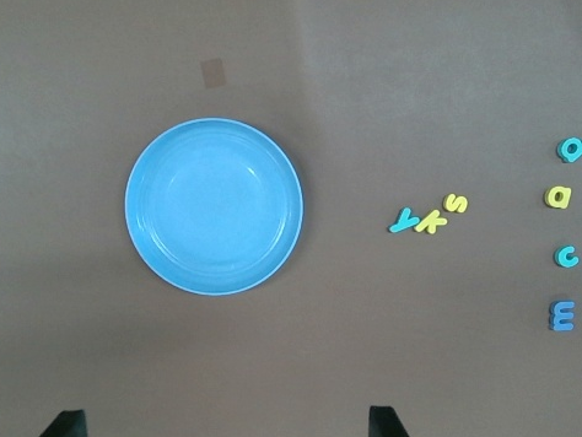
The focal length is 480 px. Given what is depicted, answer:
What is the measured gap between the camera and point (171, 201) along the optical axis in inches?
21.08

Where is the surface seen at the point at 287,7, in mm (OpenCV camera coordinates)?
(-4, -228, 523)

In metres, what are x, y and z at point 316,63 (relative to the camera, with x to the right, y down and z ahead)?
(0.027, -0.171, 0.533)

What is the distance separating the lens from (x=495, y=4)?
53.7cm

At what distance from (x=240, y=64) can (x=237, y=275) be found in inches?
9.30

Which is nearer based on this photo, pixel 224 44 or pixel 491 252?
pixel 224 44

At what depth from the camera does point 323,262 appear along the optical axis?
22.17 inches

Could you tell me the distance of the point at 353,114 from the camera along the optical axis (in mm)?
543

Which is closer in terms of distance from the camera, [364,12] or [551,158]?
[364,12]

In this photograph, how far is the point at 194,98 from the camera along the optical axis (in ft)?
1.736

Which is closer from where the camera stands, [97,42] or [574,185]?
[97,42]

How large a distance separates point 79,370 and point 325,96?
440mm

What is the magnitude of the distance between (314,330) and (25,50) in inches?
18.05

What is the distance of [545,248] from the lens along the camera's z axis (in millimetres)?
578

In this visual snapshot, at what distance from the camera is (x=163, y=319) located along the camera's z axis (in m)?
0.560

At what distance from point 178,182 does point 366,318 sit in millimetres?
274

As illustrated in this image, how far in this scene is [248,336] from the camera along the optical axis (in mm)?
569

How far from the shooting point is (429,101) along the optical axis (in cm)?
54.7

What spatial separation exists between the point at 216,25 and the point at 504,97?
0.329m

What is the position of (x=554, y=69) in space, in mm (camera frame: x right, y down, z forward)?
(291, -165, 551)

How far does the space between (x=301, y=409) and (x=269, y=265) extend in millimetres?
193
